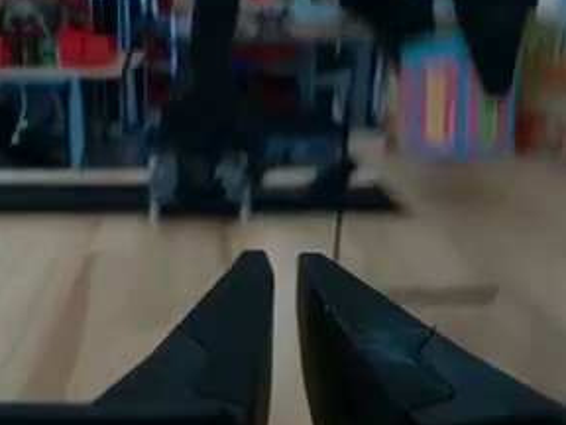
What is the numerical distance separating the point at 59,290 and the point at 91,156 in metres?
2.593

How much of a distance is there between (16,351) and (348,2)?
347 millimetres

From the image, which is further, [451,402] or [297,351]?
[297,351]

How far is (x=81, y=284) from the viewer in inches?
23.04

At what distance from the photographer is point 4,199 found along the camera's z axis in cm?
77.2

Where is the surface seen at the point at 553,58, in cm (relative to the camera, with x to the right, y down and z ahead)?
(18.5, -10.7, 44.5)

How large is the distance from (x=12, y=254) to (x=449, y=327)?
0.430 meters

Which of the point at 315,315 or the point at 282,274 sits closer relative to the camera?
the point at 315,315

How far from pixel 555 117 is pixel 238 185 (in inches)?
16.63

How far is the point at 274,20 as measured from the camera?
2625mm

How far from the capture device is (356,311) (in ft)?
0.272

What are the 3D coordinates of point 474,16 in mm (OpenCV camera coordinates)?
(93, -95, 311)

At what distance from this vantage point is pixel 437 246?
707 mm

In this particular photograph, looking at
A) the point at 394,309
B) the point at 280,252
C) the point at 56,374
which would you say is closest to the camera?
the point at 394,309

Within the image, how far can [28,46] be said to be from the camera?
2674 mm

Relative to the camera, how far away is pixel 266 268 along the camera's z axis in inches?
3.82

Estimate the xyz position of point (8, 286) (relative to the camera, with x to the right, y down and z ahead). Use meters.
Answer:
(-0.253, 0.068, 0.573)

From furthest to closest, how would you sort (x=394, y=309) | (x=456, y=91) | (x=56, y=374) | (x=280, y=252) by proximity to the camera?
(x=280, y=252) → (x=56, y=374) → (x=456, y=91) → (x=394, y=309)

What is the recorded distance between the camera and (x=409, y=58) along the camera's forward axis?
39.7 centimetres

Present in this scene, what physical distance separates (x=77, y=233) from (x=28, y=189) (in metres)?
0.151

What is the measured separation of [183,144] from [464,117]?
0.446m

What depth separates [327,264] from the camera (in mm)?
101

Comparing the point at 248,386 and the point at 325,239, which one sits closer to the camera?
the point at 248,386
